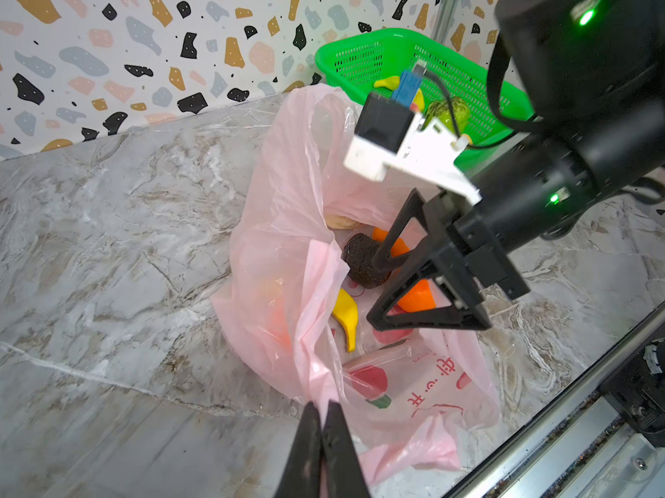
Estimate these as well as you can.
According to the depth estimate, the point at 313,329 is 116 millimeters from the camera.
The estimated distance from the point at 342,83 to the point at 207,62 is 286 millimeters.
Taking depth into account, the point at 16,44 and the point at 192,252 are 398 millimeters apart.
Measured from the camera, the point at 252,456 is 275 millimeters away.
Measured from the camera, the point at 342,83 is 505 millimeters away.
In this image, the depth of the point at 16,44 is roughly 427 millimeters.
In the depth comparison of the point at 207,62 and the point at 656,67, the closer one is the point at 656,67.
